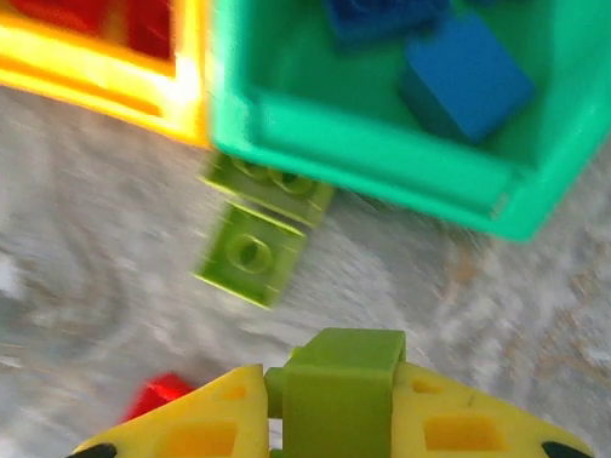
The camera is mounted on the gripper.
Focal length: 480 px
How far back from the lens is the lime brick at x=340, y=436? A rough figure will do. 8 centimetres
Please report the distance between the lens and the spot at x=152, y=101. A rough figure will do. 17 centimetres
Which one is more in the foreground, the teal bin at x=418, y=170 or the desk at x=44, y=286? the teal bin
please estimate depth for the spot at x=301, y=324
A rough figure will do. 20 centimetres
what depth is the spot at x=250, y=12 at
A rough figure will do. 14 centimetres
What's nearer the camera in this picture, the spot at x=193, y=103 or the spot at x=69, y=177? the spot at x=193, y=103
